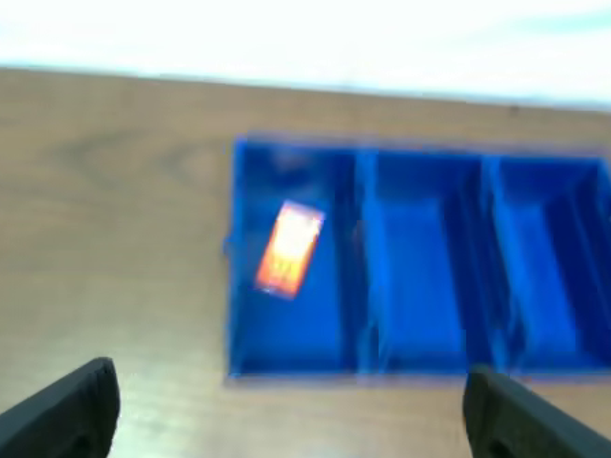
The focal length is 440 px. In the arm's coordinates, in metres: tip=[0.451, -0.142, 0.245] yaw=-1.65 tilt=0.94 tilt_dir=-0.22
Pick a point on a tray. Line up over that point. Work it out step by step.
Tray: pixel (442, 360)
Going straight down, the gripper lands at: (233, 426)
Error right in the image ≈ 0.157 m
Error up in the image ≈ 0.055 m
Image right, in the arm's axes = (cos(yaw), sin(yaw)) = (cos(-1.65), sin(-1.65)) = (-0.079, -0.997)
Image up, in the arm's axes = (-sin(yaw), cos(yaw)) = (0.997, -0.079)
Move = error right × image right + error up × image up = 0.157 × (-0.079, -0.997) + 0.055 × (0.997, -0.079) = (0.042, -0.161) m
Target = tip + move = (0.451, -0.142) + (0.042, -0.161) = (0.493, -0.303) m
Length of the move = √(0.042² + (-0.161)²) = 0.166 m
Lined up already (within 0.02 m)? 0.166 ≥ 0.02, so no
